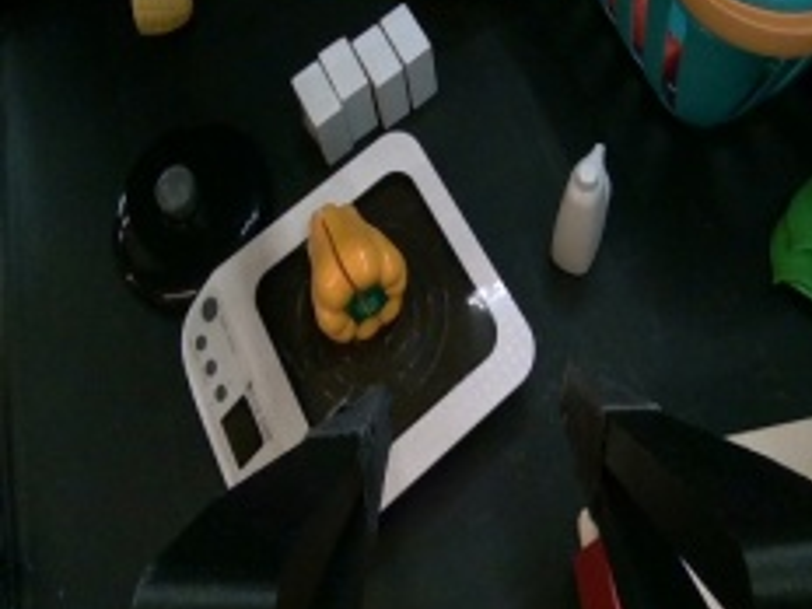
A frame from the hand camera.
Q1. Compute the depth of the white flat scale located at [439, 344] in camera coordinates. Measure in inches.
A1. 12.5 in

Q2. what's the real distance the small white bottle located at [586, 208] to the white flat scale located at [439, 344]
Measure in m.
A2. 0.102 m

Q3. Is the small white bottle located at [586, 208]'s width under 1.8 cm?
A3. no

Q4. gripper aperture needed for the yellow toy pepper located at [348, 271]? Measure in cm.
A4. 5.0 cm

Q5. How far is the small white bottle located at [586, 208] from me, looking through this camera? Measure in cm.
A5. 31.1 cm

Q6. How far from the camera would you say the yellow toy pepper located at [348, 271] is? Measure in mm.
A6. 287 mm

